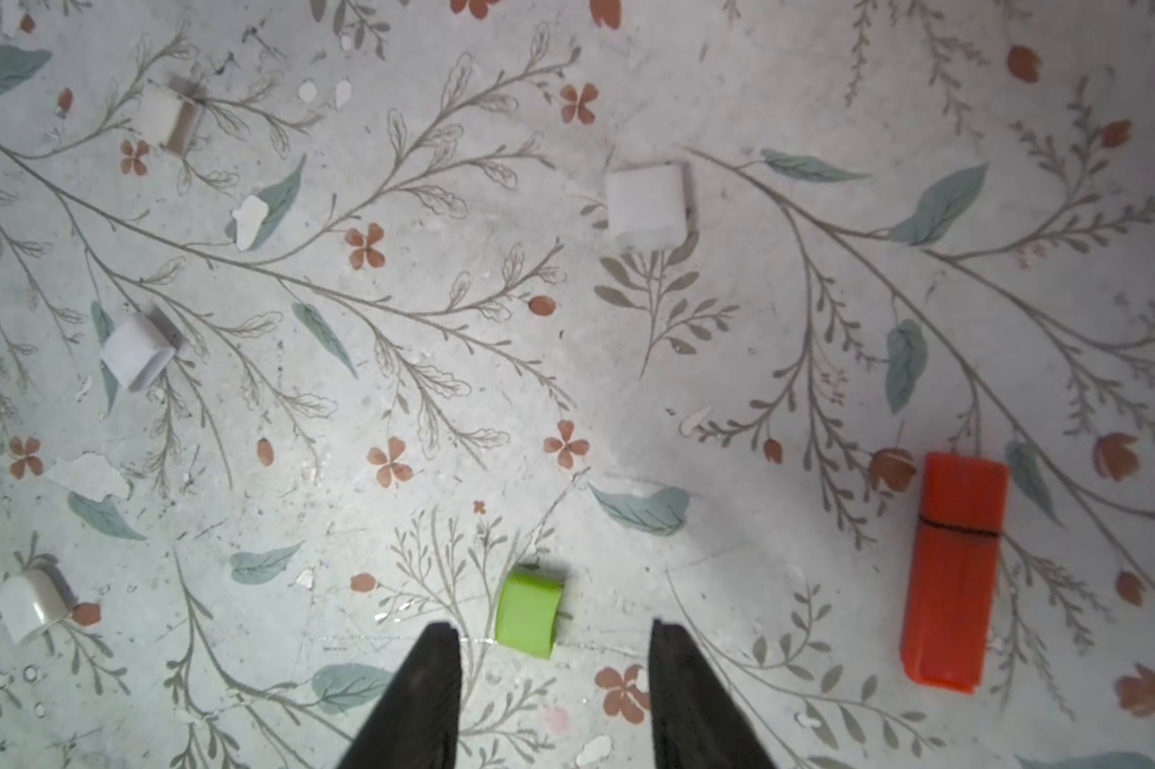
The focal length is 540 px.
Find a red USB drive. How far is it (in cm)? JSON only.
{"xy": [955, 560], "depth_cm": 13.6}
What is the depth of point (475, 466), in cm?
16.2
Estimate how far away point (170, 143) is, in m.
0.171
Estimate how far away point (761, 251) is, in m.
0.151
